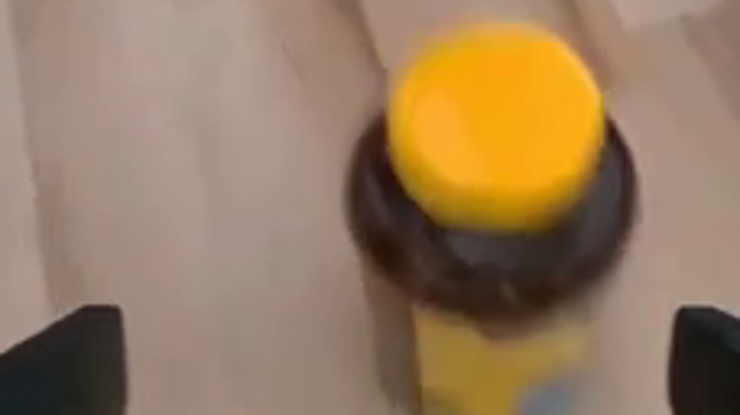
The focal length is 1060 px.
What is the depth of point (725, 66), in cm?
39.0
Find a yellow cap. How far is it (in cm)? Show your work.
Pixel: (494, 95)
Edges: (387, 126), (605, 126)
Size in pixels = 605 - 387 = 218 px
True size ≈ 4.8 cm
Depth = focal length * true size / size in pixels = 1060 * 4.8 / 218 = 23.3 cm
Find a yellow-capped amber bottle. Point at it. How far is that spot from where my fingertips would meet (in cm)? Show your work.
Where the fingertips would meet: pixel (410, 345), depth ≈ 10.9 cm
Yellow-capped amber bottle: pixel (494, 163), depth ≈ 22.9 cm
Ahead = object depth - fingertip depth = 22.9 - 10.9 = 12.0 cm
Right of the fingertips ≈ 3.0 cm
Down from the fingertips ≈ -1.9 cm
Total distance = sqrt(ahead^2 + right^2 + down^2) = sqrt(12.0^2 + 3.0^2 + (-1.9)^2) = 12.5 cm
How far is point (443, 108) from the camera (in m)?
0.236
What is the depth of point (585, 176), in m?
0.232
